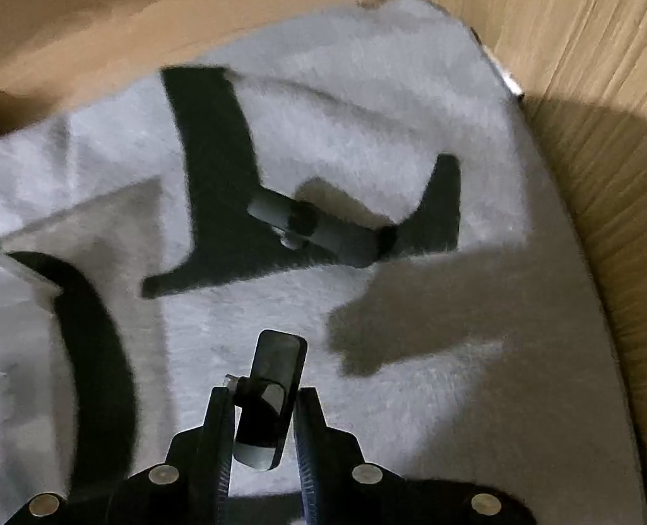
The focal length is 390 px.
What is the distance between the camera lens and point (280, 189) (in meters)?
0.200

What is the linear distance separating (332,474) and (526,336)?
13.3 centimetres

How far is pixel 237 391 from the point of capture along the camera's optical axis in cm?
11.2

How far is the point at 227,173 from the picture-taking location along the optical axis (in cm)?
20.5

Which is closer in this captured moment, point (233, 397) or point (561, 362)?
point (233, 397)

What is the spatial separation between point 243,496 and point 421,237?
0.474ft

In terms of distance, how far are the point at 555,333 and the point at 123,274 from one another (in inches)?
8.76

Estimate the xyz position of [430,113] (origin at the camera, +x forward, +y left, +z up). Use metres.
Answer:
(0.213, -0.065, 0.088)

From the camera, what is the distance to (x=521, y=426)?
0.150m

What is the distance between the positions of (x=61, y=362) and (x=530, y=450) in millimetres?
238

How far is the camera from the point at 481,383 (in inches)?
6.25

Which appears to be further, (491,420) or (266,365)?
(491,420)

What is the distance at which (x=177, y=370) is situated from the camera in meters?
0.166

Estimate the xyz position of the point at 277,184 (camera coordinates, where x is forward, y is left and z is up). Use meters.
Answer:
(0.201, 0.023, 0.041)

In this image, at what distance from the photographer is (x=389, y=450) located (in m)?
0.150

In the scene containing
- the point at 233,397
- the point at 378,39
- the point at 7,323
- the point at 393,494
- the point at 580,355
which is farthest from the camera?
the point at 378,39

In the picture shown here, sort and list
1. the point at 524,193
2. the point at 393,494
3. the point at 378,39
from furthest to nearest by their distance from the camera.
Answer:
the point at 378,39
the point at 524,193
the point at 393,494

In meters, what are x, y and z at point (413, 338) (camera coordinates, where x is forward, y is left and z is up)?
(0.168, -0.041, -0.032)

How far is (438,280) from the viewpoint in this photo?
0.179m

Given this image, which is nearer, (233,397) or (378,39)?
(233,397)

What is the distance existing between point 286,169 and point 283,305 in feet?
0.246

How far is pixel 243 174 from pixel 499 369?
0.161 meters

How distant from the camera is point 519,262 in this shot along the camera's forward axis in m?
0.181
